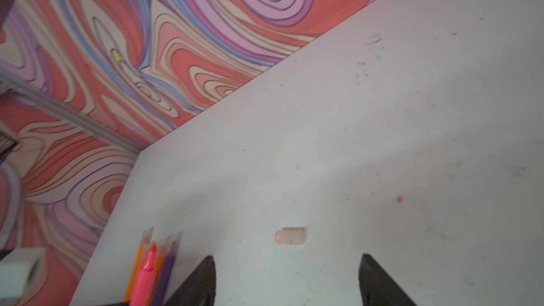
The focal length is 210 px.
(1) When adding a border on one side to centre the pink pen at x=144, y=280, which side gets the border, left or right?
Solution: left
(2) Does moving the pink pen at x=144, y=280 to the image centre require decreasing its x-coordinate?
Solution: no
